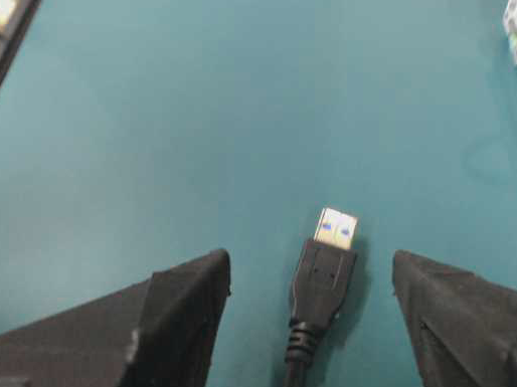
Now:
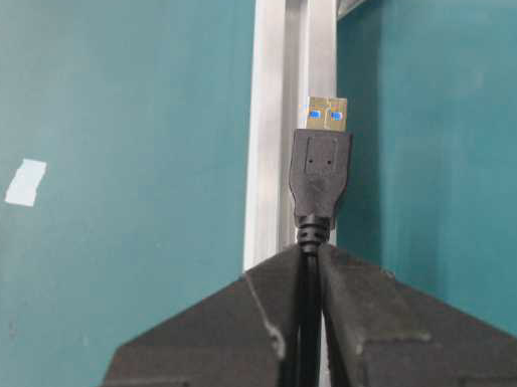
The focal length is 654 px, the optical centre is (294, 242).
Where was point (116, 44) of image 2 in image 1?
[392, 143]
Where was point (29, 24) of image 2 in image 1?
[296, 129]
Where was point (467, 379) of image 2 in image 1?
on the gripper
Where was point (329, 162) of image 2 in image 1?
moved
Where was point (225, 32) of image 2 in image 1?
[505, 125]
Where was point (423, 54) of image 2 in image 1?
out of view
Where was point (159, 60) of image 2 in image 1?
[442, 156]
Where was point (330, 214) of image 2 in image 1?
moved
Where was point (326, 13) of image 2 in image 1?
out of view
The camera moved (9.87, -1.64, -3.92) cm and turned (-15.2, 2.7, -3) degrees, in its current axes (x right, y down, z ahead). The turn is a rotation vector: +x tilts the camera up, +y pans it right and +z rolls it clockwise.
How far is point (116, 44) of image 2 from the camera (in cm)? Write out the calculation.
In image 1: (392, 143)
Lens distortion: small
With the camera's turn undone = (392, 143) rotated by (15.2, -2.7, 3) degrees = (377, -40)
Shift in x = 377 - 116 = 261 px
Pixels from centre = 377 - 294 = 83 px
Depth = (focal length * move right - pixels from centre * move ahead) / shift = (654 * 9.87 - 83 * (-3.92)) / 261 = (6454.98 - (-325.36)) / 261 = 6780.34 / 261 = 26.0 cm
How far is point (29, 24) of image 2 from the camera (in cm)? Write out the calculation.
In image 1: (296, 129)
Lens distortion: small
With the camera's turn undone = (296, 129) rotated by (15.2, -2.7, 3) degrees = (275, -64)
Shift in x = 275 - 29 = 246 px
Pixels from centre = 275 - 294 = -19 px
Depth = (focal length * move right - pixels from centre * move ahead) / shift = (654 * 9.87 - (-19) * (-3.92)) / 246 = (6454.98 - 74.48) / 246 = 6380.5 / 246 = 25.9 cm
